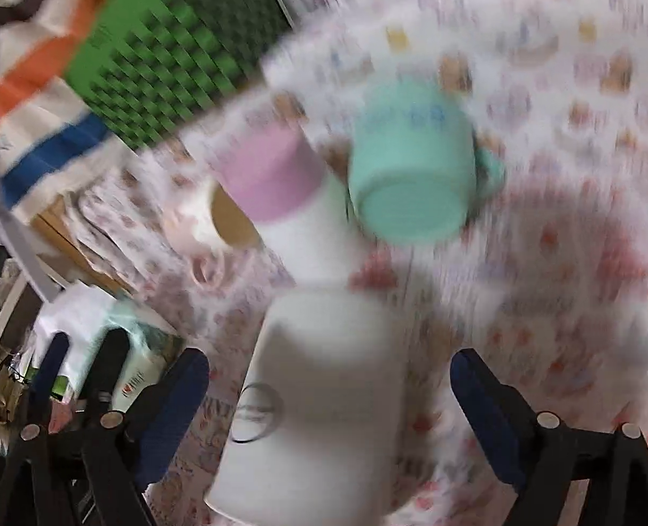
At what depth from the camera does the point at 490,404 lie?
3.10 inches

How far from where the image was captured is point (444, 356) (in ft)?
0.577

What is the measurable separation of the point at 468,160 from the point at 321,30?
142mm

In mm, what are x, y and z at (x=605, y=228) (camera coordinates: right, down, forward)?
(187, -23, 158)

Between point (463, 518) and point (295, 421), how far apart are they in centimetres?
10.3

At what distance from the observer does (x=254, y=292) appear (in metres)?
0.293

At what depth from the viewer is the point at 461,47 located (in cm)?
16.8

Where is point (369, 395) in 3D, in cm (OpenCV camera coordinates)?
(1.7, 5.1, 11.8)

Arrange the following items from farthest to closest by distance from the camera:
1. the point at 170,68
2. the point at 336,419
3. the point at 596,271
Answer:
the point at 170,68, the point at 596,271, the point at 336,419

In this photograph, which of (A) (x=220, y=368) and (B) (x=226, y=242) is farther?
(B) (x=226, y=242)

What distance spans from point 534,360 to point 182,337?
0.996ft

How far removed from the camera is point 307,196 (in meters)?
0.202

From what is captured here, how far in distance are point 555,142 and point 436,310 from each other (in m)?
0.172

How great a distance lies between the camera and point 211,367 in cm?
26.1

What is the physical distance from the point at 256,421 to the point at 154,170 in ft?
1.059

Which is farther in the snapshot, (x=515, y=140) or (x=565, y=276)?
(x=515, y=140)

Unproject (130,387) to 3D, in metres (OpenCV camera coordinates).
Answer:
(-0.185, 0.119, 0.257)

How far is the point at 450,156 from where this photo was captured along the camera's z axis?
0.572 feet

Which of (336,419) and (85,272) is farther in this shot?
(85,272)

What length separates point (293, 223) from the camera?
0.687 ft

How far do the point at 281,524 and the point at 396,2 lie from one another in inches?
11.01

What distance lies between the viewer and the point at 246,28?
0.208 m

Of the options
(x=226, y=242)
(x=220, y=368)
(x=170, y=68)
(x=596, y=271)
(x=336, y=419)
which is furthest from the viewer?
(x=226, y=242)
